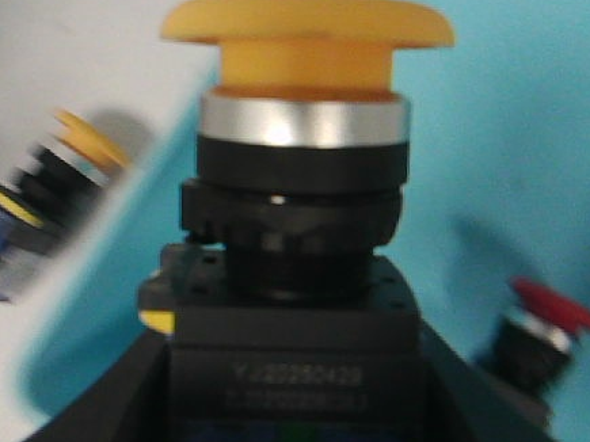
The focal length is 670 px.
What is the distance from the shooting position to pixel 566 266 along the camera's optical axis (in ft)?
0.96

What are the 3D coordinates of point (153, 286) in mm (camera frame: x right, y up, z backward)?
(-20, -10, -97)

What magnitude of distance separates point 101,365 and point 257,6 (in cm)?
18.3

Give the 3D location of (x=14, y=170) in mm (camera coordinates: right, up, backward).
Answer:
(-129, 23, -307)

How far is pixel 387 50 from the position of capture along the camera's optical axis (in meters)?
0.09

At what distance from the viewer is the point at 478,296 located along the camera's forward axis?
28.9cm

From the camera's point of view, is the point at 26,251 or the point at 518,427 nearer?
the point at 518,427

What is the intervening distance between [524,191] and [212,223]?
23.4cm

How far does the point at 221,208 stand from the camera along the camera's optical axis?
3.60 inches

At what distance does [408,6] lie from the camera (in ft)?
0.28

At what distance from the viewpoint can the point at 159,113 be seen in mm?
313

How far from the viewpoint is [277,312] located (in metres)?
0.09

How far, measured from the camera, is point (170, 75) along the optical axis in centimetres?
31.6

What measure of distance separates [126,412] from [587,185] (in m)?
0.27

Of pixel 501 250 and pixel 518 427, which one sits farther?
pixel 501 250

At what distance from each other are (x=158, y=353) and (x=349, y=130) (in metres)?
0.04

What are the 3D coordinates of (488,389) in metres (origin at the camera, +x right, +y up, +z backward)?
(0.026, -0.023, -0.091)

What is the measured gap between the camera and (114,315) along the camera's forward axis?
0.24 metres

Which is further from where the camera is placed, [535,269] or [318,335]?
[535,269]

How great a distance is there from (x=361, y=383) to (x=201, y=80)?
0.25 meters
